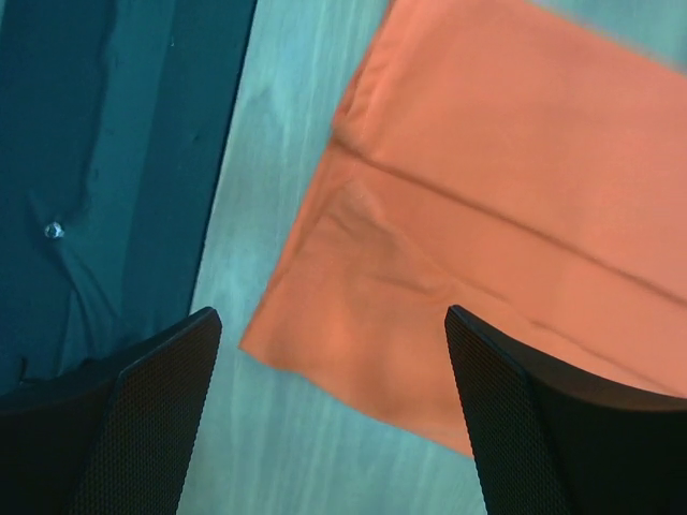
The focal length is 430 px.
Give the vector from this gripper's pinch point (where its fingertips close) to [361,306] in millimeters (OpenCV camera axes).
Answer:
(14, 6, 83)

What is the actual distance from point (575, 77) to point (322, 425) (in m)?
0.23

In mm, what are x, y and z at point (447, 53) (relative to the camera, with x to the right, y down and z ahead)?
(53, -109, 221)

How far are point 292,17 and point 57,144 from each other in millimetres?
141

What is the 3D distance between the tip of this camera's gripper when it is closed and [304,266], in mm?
84

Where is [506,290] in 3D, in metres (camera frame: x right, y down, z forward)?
(0.088, 0.016, 0.233)

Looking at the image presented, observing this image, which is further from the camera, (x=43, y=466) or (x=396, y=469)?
(x=396, y=469)

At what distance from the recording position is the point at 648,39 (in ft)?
0.72

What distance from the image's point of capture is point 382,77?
0.22m

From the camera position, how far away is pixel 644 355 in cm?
22.9

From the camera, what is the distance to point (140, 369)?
94mm

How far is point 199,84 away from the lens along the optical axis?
0.22 metres

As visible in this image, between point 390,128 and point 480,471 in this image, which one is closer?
point 480,471

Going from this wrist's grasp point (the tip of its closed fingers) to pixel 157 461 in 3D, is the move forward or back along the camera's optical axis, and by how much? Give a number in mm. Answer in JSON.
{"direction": "back", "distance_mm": 47}

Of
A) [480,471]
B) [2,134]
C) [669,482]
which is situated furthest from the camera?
[2,134]

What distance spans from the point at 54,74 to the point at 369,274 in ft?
0.65

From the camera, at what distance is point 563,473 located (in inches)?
2.74

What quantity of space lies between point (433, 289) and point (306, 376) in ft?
0.28

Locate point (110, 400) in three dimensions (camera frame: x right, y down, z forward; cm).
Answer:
(-4.7, 2.8, 8.3)

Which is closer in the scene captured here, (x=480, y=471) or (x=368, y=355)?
(x=480, y=471)

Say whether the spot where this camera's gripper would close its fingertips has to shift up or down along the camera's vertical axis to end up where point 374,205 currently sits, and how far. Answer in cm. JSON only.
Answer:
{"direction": "up", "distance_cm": 4.9}

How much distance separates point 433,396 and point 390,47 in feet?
0.62

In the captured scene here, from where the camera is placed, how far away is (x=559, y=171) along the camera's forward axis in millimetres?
226

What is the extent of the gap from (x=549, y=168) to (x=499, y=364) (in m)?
0.17

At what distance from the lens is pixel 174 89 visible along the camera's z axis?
0.22 meters

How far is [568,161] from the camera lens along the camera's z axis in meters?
0.23

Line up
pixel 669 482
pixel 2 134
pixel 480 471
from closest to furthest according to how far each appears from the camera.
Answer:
pixel 669 482
pixel 480 471
pixel 2 134
